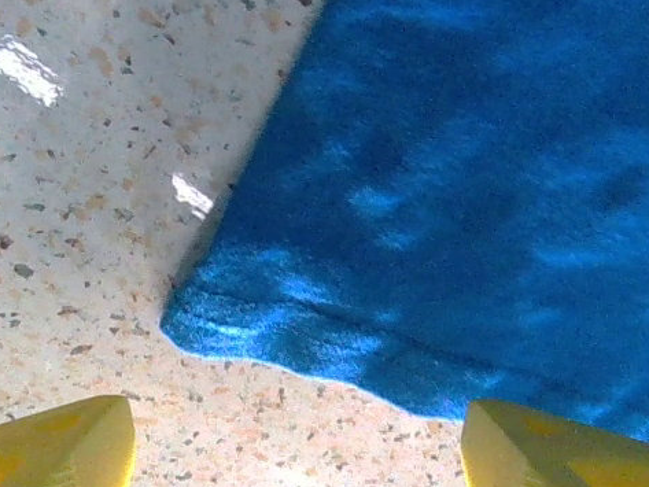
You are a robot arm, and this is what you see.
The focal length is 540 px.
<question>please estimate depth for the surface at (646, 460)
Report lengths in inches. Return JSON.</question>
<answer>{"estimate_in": 2.8}</answer>
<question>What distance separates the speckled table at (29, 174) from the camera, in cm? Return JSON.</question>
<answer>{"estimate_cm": 9.2}</answer>
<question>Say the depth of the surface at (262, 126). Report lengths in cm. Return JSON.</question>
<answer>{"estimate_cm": 9.2}</answer>
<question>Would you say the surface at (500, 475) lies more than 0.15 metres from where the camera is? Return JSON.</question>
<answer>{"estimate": false}</answer>
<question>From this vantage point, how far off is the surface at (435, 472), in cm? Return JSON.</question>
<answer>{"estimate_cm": 15.7}</answer>
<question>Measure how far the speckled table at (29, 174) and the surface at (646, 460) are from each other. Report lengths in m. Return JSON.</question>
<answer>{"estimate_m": 0.105}</answer>
